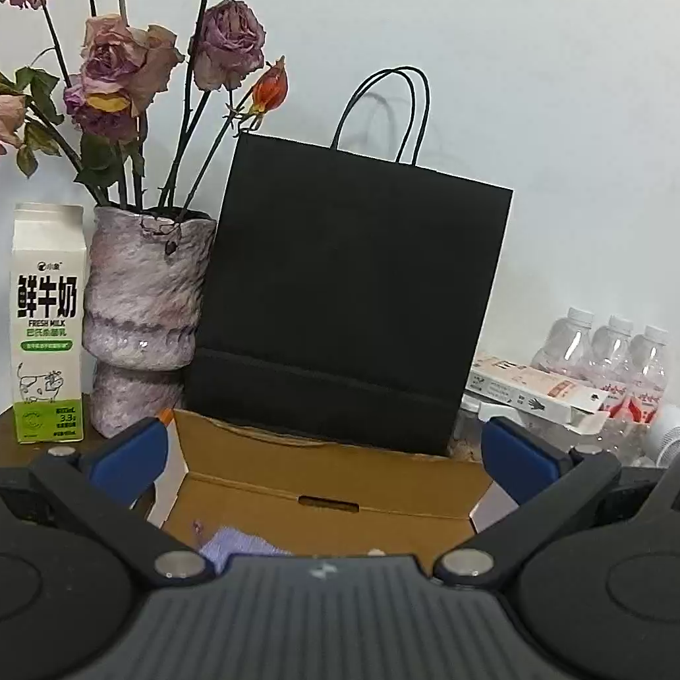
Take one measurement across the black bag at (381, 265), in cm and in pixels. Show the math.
Actual size ≈ 24.8 cm
Edge pixels: (218, 229), (489, 290)
Apparent size = √((489 − 218)² + (290 − 229)²) = 278 px
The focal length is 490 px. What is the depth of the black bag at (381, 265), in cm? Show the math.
Depth = focal length × actual size / apparent size = 490 × 24.8 / 278 = 43.7 cm
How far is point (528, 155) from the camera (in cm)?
51.4
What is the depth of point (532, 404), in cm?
43.4
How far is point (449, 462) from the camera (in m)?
0.440
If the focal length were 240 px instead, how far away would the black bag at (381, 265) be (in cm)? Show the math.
Depth = focal length × actual size / apparent size = 240 × 24.8 / 278 = 21.4 cm
